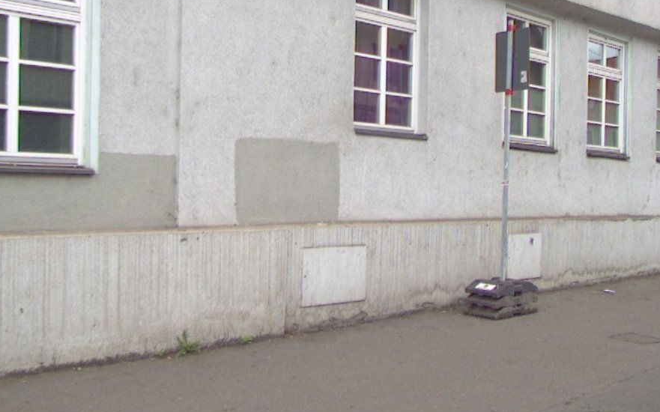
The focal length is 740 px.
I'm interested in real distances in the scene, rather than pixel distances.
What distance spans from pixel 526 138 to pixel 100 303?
19.6 feet

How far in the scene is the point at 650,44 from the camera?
11.5 metres

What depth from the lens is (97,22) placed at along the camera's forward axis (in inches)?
218

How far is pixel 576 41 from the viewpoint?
10084mm

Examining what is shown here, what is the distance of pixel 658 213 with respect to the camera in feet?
37.8

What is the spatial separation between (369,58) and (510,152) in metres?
2.27

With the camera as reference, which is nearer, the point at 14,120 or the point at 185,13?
the point at 14,120

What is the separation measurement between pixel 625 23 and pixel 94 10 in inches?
317

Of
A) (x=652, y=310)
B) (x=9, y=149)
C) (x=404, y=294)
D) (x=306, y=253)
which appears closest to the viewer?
(x=9, y=149)

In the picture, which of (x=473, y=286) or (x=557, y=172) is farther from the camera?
(x=557, y=172)

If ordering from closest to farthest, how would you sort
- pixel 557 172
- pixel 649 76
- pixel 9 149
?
pixel 9 149 → pixel 557 172 → pixel 649 76

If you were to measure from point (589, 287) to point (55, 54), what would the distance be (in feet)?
24.0

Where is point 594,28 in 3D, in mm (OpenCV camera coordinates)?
(3655, -2366, 10474)

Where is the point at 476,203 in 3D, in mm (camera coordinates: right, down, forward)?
(1674, -31, 8656)

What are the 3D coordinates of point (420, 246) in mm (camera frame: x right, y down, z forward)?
(939, 407, 7863)

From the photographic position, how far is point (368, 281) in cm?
733

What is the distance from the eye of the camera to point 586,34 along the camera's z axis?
402 inches

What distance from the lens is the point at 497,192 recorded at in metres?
8.90

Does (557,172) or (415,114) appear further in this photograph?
(557,172)

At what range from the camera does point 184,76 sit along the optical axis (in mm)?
5996

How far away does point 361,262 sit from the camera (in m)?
7.25

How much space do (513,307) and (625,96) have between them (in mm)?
4903

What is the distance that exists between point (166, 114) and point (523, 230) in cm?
492
